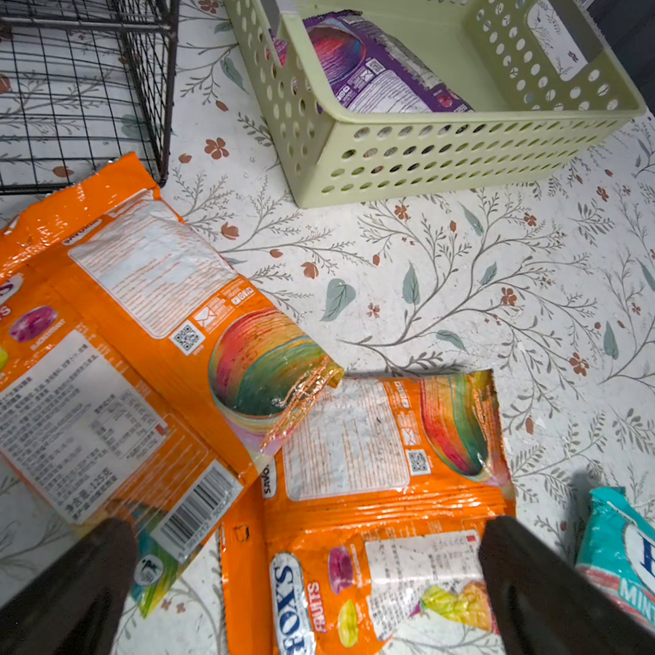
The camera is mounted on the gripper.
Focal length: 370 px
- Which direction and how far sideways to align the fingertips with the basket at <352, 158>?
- From here, 2.9cm right.
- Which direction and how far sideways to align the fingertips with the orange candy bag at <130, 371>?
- From here, 7.6cm left.
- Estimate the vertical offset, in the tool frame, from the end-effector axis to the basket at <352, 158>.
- Go 7.3cm up.
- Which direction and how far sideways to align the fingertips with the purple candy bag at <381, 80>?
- From here, 5.7cm right.
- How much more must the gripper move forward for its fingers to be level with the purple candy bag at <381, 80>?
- 25.1cm along the approach axis.
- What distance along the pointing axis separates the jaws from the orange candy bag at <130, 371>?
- The orange candy bag at <130, 371>: 7.3cm.
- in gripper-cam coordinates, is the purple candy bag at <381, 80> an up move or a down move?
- The gripper should go up.
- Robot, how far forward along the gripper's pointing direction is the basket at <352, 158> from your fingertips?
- The basket at <352, 158>: 16.9cm.
